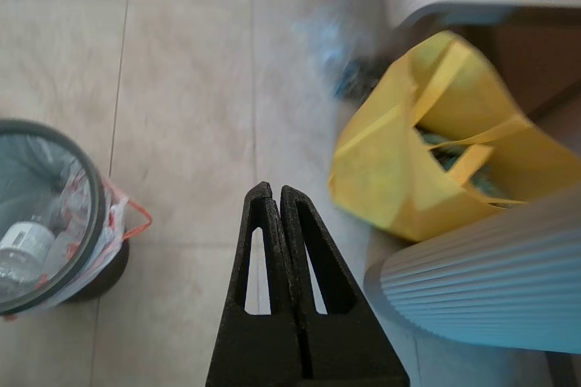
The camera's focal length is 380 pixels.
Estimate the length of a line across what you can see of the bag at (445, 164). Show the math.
Real span ~ 28.5 cm
Edges: (380, 227), (512, 100)
Span in pixels = sqrt((512 - 380)**2 + (227 - 100)**2) = 183 px
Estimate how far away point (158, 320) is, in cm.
71.3
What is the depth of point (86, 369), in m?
0.682
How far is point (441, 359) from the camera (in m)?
0.727
